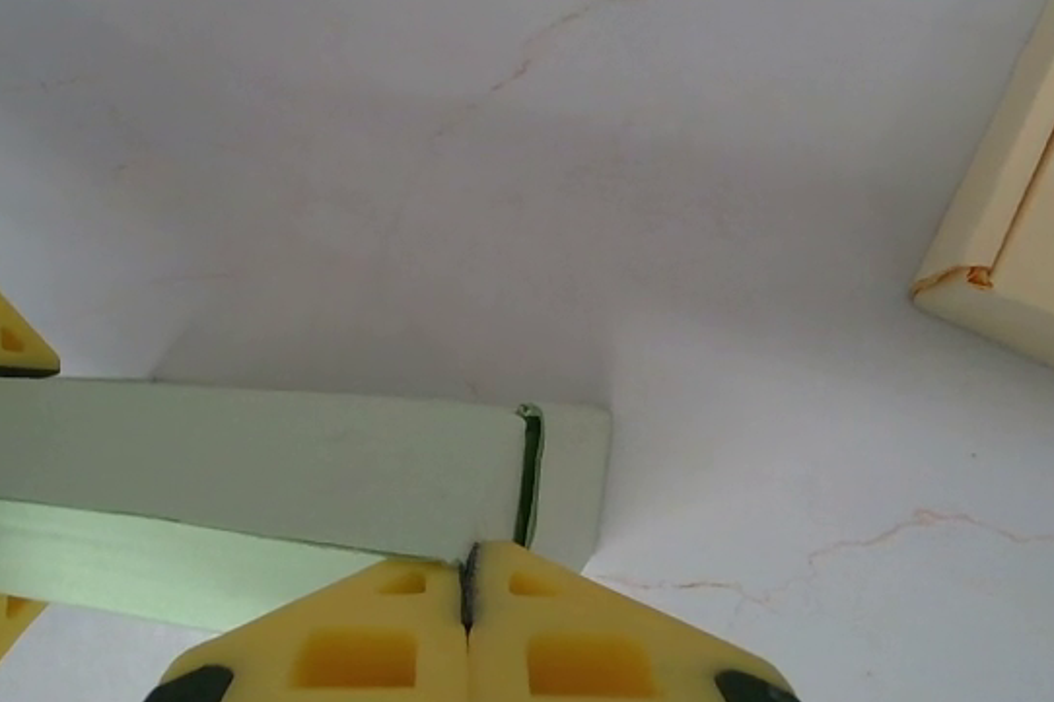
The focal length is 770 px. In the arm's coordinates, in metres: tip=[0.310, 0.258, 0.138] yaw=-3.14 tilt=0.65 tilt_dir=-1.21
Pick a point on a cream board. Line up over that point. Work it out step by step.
Cream board: at (1002, 273)
Going straight down, the gripper lands at: (574, 502)
Error right in the image ≈ 0.091 m
Error up in the image ≈ 0.051 m
Image right, in the arm's axes = (cos(yaw), sin(yaw)) = (cos(-3.14), sin(-3.14)) = (-1.000, -0.002)
Image up, in the arm's axes = (-sin(yaw), cos(yaw)) = (0.002, -1.000)
Move = error right × image right + error up × image up = 0.091 × (-1.000, -0.002) + 0.051 × (0.002, -1.000) = (-0.091, -0.051) m
New position = tip + move = (0.310, 0.258) + (-0.091, -0.051) = (0.219, 0.207) m
Distance to move = √((-0.091)² + (-0.051)²) = 0.104 m
Lined up before moving (within 0.02 m)? 0.104 ≥ 0.02, so no
